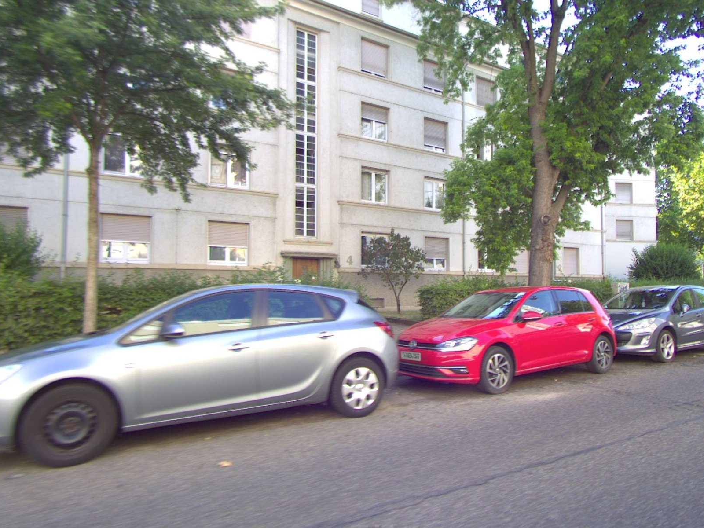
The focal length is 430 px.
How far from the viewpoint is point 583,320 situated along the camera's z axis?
6956 millimetres

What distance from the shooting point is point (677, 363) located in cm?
766

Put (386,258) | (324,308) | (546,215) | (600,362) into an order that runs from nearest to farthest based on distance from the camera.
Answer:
1. (324,308)
2. (600,362)
3. (546,215)
4. (386,258)

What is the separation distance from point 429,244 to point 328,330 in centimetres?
1832

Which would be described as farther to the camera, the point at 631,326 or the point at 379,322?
the point at 631,326

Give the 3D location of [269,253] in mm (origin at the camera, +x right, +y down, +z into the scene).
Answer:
(-3427, -424, 18323)

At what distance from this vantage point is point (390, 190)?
21.2m

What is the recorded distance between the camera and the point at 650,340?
8006mm

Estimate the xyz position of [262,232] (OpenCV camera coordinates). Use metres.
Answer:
(-3.72, -1.24, 18.21)

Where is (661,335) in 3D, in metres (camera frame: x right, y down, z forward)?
(6.15, 1.35, 8.27)

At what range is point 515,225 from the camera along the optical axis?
1617 centimetres

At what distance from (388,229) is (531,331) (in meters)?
15.1

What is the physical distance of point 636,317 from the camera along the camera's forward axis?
8262 millimetres

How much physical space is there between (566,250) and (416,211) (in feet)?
40.6

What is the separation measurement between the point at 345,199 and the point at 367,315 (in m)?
15.3

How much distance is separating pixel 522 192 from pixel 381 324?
11.5m

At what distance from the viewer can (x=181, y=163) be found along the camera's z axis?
367 inches

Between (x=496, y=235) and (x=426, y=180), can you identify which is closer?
(x=496, y=235)

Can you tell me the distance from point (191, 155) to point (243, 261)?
7.80 metres

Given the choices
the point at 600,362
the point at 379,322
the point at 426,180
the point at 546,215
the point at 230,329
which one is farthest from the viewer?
the point at 426,180

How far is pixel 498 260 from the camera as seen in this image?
16259mm

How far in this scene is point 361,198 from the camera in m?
20.7

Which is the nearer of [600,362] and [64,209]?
[600,362]
